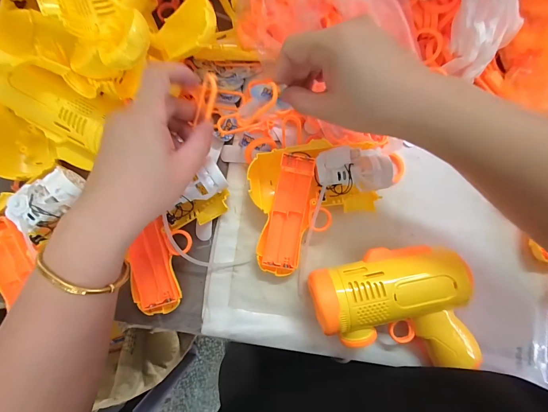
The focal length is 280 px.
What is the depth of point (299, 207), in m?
0.254
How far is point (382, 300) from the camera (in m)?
0.227
